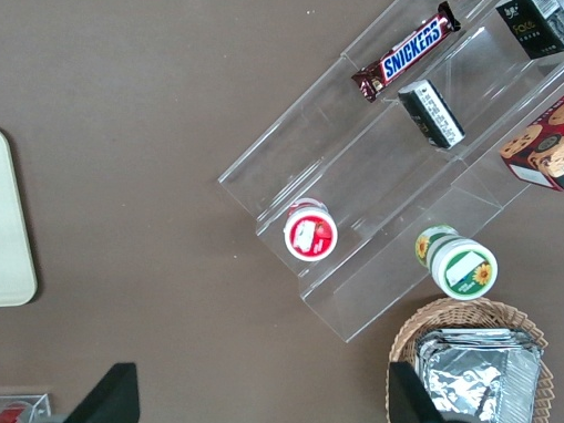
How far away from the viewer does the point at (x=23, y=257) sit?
Approximately 62.7 cm.
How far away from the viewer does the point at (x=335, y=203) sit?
Approximately 60.6 cm.
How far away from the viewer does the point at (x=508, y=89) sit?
Approximately 56.2 cm.
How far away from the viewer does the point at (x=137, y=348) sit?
Approximately 66.0 cm.
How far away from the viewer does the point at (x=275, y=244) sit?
Approximately 59.0 cm.
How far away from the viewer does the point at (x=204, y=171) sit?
Approximately 59.8 cm.
